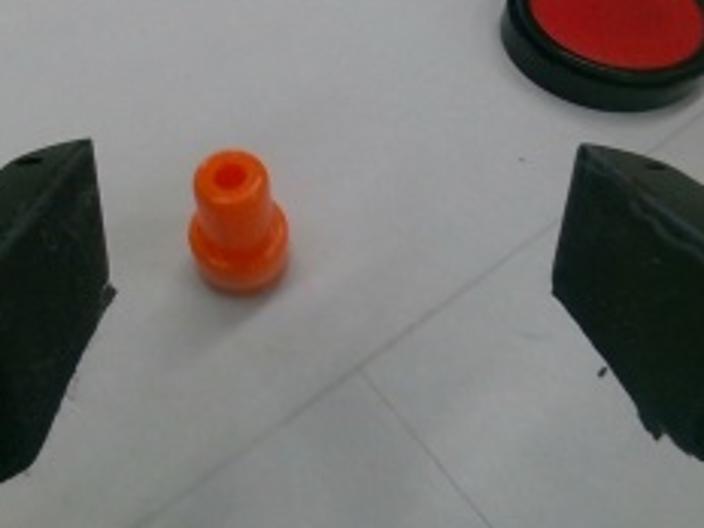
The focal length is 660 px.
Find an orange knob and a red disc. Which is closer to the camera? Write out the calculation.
Orange knob: pixel (238, 223), depth ≈ 15.2 cm
Red disc: pixel (617, 10), depth ≈ 21.2 cm
Depths: 15.2 < 21.2
Closer: orange knob
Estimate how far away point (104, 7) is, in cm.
23.1
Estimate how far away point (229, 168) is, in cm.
15.2
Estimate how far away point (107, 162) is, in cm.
19.5
